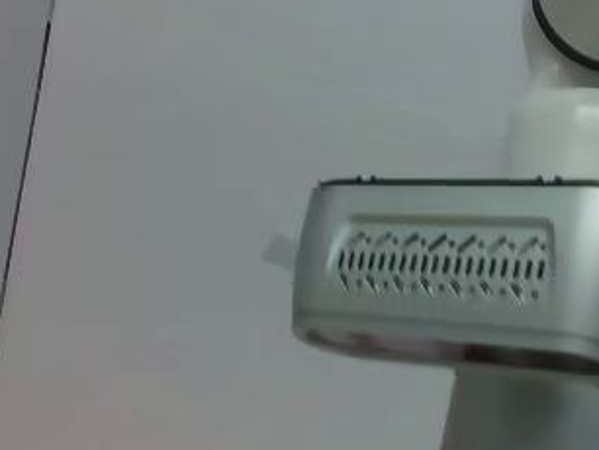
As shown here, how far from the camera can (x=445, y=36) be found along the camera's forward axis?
797mm

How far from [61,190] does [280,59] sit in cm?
17.9

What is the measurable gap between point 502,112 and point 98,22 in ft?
0.94

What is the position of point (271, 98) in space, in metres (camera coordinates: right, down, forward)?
(-0.019, -0.087, 0.815)

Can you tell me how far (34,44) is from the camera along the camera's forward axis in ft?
2.75

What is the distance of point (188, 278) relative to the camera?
81.8cm

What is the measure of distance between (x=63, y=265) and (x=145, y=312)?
2.67 inches

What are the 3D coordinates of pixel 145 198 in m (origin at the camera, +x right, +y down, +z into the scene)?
(-0.106, -0.018, 0.826)

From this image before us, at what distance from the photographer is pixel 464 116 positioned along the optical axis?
31.18 inches

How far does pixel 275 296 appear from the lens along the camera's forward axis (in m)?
0.81

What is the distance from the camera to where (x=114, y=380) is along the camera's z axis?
0.82 meters

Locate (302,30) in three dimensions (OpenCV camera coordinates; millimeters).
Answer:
(2, -133, 813)

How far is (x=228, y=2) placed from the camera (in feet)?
2.70

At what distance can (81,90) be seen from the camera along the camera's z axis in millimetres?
837

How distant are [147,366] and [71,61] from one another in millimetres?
221

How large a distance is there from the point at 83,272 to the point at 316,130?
0.19m

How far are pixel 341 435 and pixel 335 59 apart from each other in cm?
25.4

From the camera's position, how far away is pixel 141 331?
2.694ft
